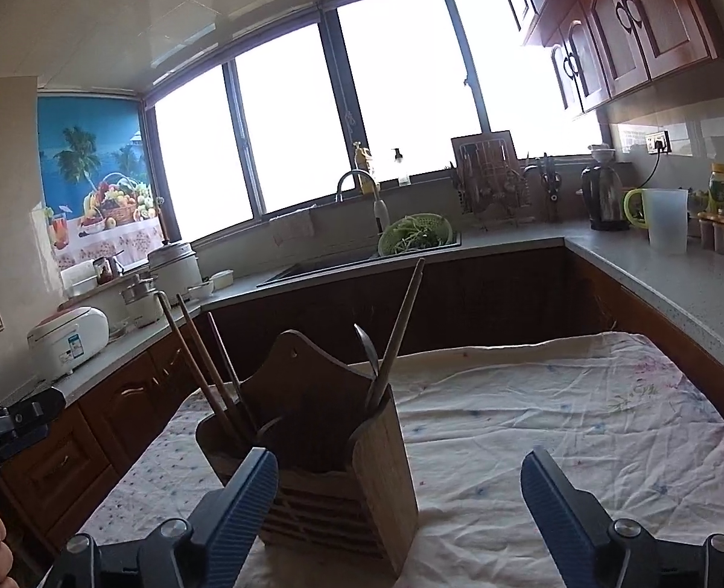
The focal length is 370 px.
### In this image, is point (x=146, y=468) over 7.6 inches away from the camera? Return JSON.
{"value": true}

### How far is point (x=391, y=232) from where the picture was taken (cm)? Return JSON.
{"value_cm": 154.7}

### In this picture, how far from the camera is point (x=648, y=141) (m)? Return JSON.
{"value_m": 1.135}

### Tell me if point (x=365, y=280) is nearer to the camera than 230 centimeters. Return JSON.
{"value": true}

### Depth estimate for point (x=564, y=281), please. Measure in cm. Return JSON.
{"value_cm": 110.2}

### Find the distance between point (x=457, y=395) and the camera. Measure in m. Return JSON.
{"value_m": 0.451}

